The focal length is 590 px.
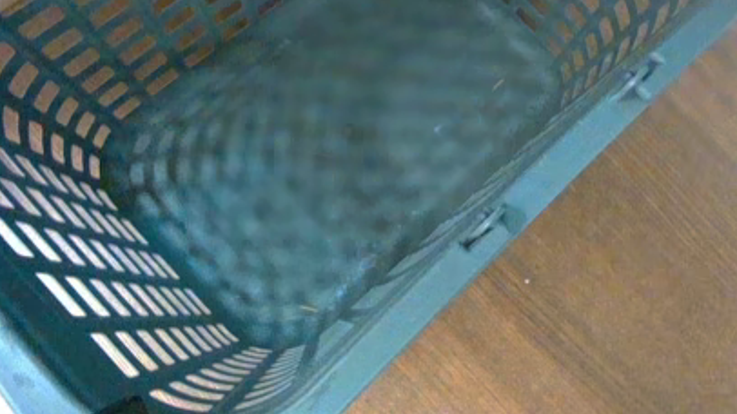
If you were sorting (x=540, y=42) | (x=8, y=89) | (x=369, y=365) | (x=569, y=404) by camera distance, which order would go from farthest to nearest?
(x=540, y=42) → (x=569, y=404) → (x=8, y=89) → (x=369, y=365)

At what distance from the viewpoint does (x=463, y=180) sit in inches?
20.06

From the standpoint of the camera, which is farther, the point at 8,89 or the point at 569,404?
the point at 569,404

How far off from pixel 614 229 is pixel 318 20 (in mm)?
332

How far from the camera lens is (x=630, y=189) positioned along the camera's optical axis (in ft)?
1.760

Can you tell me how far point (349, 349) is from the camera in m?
0.228

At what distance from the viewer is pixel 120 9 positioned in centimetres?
40.8

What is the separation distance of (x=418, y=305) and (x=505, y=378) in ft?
0.988

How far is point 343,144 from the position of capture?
0.517 meters

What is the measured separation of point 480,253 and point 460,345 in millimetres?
288

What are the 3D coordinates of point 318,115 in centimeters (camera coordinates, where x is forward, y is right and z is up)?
(52.3, -4.1, 7.9)

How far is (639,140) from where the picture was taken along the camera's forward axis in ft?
1.801

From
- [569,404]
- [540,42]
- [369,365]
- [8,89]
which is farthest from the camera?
[540,42]

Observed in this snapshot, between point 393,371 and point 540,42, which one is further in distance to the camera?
point 540,42

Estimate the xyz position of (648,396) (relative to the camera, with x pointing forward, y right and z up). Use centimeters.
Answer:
(49.1, 24.8, -16.9)

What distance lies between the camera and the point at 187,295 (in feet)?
1.542

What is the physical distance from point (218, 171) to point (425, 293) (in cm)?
32.1

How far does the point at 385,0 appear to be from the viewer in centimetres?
55.1

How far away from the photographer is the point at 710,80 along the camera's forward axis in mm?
566

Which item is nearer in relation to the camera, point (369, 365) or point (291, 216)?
point (369, 365)

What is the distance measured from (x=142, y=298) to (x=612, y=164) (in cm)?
41.7

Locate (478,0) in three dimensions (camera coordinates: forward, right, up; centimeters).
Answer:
(55.1, 10.4, 19.5)

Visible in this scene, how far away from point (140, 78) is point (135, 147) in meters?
0.059
